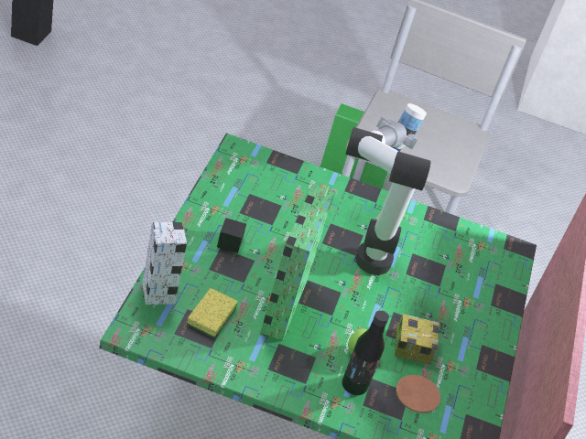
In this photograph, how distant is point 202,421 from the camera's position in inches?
129.30

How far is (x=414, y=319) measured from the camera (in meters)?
2.498

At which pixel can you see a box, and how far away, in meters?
[297, 262], 2.274 meters

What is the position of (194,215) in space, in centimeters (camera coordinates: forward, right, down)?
(267.7, -24.3, -1.0)

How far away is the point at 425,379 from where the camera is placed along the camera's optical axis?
2440mm

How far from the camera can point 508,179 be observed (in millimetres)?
4473

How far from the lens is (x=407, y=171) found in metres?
2.361

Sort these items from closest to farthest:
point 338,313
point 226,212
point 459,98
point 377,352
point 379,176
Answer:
point 377,352 → point 338,313 → point 226,212 → point 379,176 → point 459,98

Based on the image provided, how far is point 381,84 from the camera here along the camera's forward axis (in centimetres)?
478.4

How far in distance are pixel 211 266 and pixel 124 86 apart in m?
2.008

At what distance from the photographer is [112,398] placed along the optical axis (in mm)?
3276

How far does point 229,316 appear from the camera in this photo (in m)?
2.451

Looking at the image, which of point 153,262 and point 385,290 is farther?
point 385,290

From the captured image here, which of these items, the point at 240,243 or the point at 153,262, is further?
the point at 240,243

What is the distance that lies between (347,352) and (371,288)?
0.731 feet

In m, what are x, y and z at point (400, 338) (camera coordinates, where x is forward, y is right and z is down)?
(2.447, 0.243, 0.270)

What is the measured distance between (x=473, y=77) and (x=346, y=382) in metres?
1.737

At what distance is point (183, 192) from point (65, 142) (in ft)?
1.624

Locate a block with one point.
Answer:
[232, 235]
